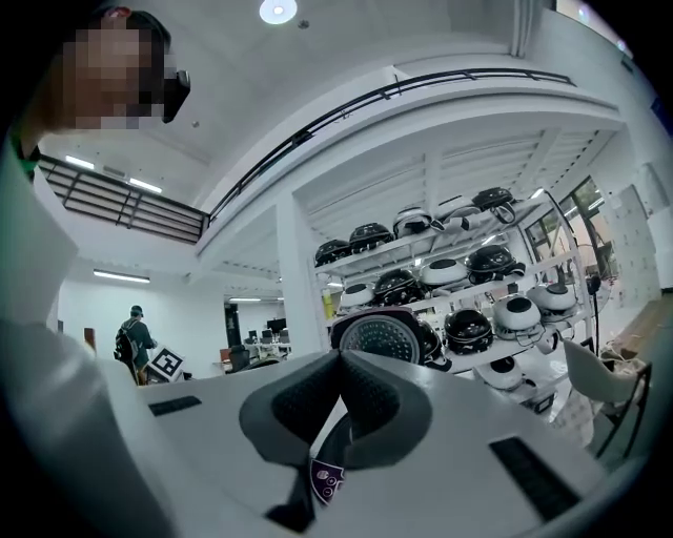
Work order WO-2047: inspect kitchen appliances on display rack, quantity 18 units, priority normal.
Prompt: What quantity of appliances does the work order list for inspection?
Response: The work order lists 18 units for inspection.

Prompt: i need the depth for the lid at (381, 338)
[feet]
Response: The distance between the lens and the lid at (381, 338) is 1.4 ft.

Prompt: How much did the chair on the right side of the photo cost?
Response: The photo can't show what the chair cost, so its price can't be told.

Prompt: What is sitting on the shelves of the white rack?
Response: Rows of rounded black and white appliances that look like rice cookers are sitting on the shelves.

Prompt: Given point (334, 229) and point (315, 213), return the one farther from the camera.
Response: Between point (334, 229) and point (315, 213), the object deeper in the scene is point (334, 229).

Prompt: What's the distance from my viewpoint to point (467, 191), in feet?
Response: Point (467, 191) is at a depth of 6.9 ft.

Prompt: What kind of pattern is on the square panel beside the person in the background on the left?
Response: It has a bold black-and-white pattern of squares, like a printed marker.

